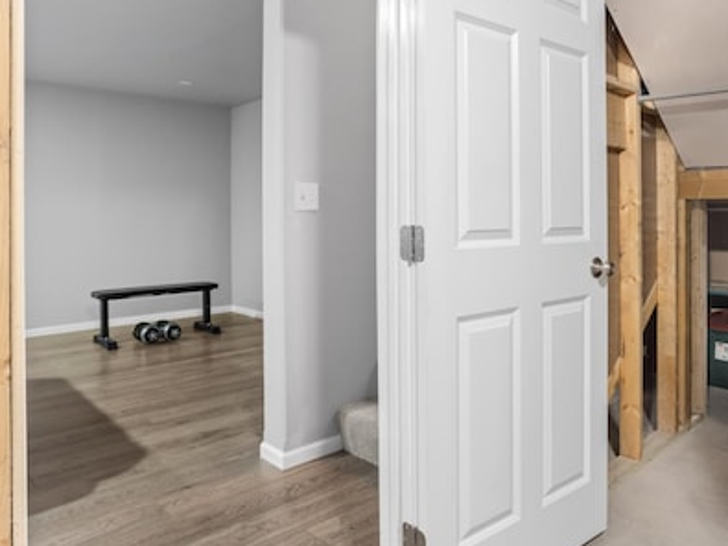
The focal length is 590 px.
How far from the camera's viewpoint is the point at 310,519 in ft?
7.33

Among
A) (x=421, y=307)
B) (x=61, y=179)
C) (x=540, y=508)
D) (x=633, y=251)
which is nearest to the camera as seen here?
(x=421, y=307)

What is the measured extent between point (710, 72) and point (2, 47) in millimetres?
2490

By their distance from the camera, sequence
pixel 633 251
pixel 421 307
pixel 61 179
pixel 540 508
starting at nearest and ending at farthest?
pixel 421 307, pixel 540 508, pixel 633 251, pixel 61 179

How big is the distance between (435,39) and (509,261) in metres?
0.63

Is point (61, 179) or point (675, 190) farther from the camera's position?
point (61, 179)

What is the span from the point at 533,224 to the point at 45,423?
9.42ft

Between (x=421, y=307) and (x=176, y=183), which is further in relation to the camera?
(x=176, y=183)

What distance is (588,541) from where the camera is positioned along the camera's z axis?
197 cm

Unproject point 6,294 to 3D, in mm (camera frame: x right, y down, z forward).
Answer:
(-533, 30, 948)

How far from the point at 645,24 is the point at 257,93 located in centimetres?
486

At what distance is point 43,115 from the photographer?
6.04m

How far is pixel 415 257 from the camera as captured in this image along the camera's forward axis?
4.95ft

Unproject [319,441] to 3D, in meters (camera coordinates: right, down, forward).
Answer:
(-0.20, 0.78, 2.81)

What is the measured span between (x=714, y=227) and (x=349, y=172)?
2756mm

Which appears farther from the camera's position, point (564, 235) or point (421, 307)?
point (564, 235)

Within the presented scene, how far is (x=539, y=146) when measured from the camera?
1.73 m

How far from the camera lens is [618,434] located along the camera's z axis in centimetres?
274

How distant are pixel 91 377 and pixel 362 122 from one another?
2768 millimetres

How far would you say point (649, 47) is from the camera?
2.35m

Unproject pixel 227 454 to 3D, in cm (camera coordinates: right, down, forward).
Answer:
(-62, 84, 286)

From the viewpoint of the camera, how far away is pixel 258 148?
687 cm

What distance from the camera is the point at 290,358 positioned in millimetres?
2722
